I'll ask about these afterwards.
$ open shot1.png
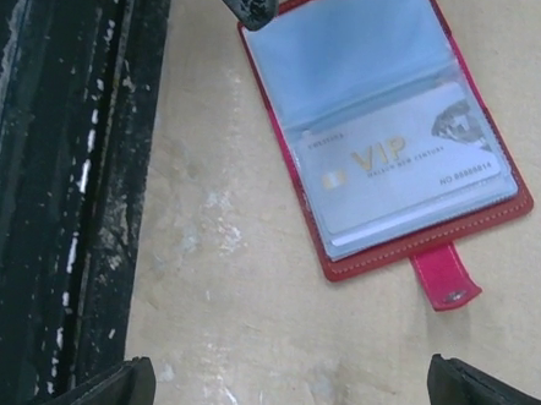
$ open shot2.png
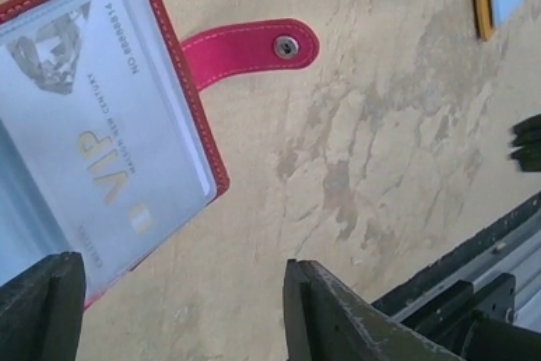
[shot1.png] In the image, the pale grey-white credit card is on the right.
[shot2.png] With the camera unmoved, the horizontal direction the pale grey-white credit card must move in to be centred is right.
